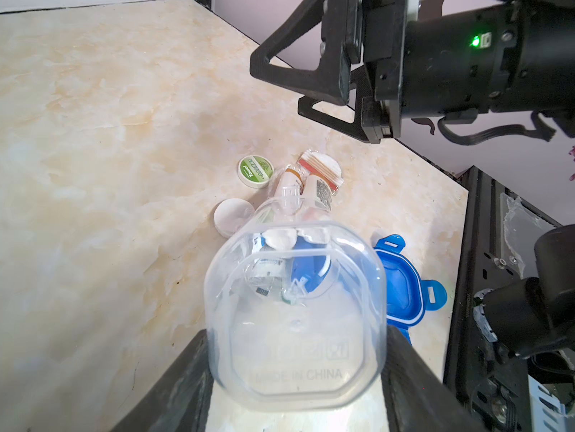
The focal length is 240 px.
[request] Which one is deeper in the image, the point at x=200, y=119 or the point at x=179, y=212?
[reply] point at x=200, y=119
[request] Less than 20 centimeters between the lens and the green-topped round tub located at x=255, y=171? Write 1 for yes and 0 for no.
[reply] 0
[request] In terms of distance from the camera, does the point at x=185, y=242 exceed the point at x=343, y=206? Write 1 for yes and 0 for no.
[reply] 0
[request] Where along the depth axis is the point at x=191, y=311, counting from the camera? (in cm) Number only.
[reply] 21.3
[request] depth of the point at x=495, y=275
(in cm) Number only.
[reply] 33.4
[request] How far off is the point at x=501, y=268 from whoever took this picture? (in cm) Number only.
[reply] 34.5
